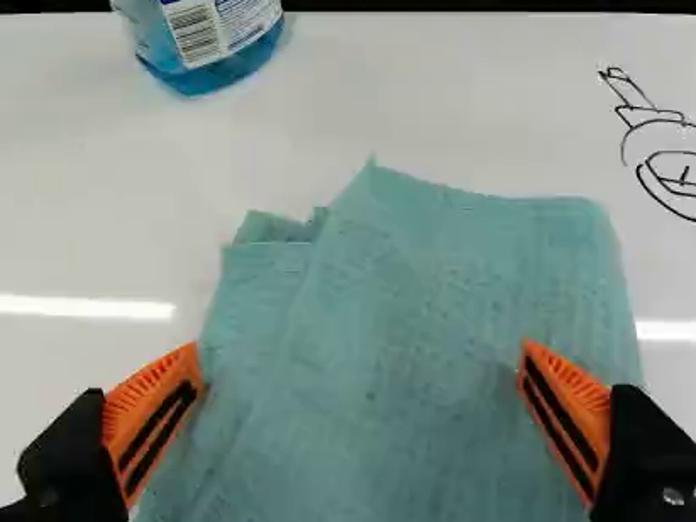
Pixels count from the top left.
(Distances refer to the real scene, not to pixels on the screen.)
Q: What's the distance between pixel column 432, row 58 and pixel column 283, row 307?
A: About 23.5 cm
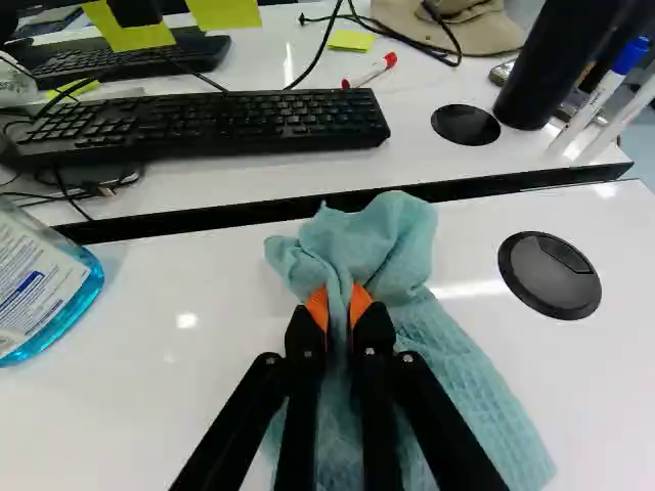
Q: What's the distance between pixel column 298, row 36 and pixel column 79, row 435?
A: About 64.3 cm
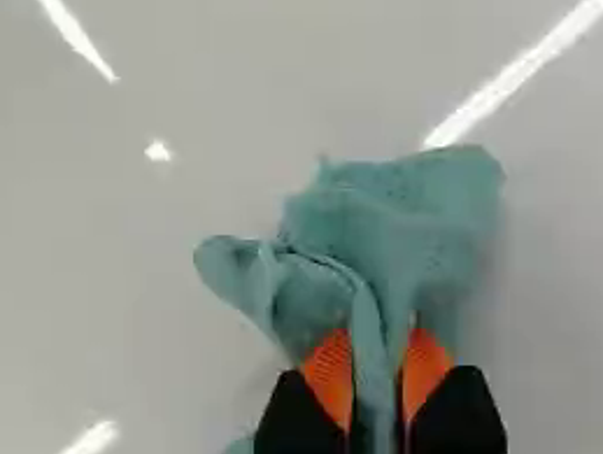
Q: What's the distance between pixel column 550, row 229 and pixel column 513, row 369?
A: About 6.7 cm
